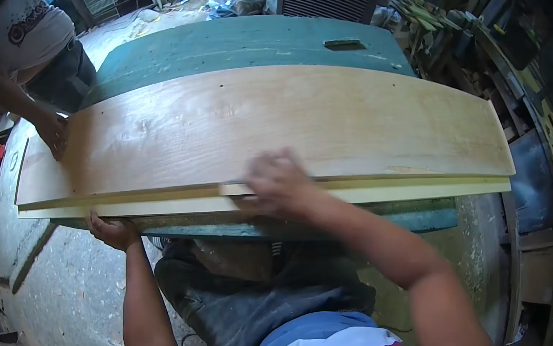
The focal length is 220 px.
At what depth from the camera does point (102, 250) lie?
1015 mm

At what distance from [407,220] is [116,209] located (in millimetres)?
669

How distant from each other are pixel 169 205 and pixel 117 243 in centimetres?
18.6

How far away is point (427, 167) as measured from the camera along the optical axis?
44.5 cm

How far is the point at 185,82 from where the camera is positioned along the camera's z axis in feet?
1.619

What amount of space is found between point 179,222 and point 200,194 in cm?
9.0

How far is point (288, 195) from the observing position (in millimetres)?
362

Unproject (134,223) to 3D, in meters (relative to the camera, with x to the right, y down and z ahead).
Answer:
(-0.325, 0.107, 0.424)

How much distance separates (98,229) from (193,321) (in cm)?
33.6

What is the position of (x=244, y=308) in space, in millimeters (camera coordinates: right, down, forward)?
(-75, 319, 451)

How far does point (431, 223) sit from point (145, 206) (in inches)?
26.13

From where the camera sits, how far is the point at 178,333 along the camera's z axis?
34.51 inches

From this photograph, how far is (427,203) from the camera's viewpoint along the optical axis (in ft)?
1.486

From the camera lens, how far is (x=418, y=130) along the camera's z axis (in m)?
0.471

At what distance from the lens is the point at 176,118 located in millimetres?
460

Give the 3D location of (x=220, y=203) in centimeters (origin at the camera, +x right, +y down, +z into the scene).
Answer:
(-10.5, 5.6, 40.7)

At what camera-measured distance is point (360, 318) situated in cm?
39.9

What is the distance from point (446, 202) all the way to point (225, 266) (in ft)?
3.154
